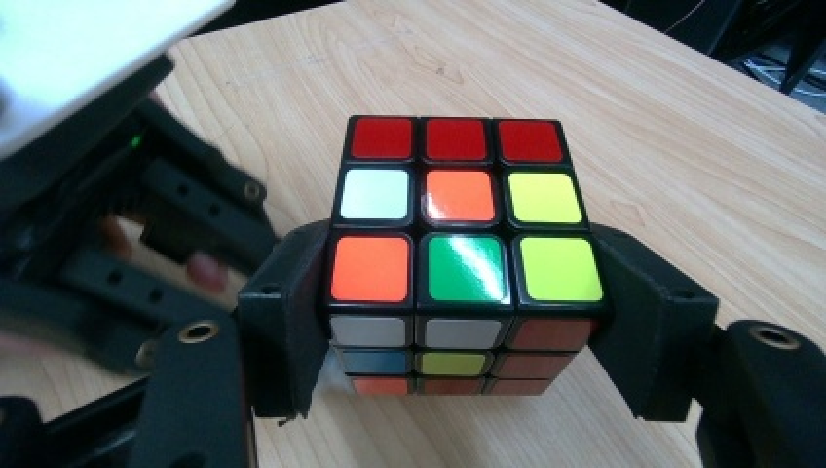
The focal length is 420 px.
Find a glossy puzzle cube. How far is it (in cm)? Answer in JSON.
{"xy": [466, 256], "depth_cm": 8.4}
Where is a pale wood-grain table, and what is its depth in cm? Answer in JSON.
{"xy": [680, 125], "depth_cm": 27.7}
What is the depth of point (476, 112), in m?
0.28
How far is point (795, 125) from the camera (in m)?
0.28
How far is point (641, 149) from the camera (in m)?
0.26
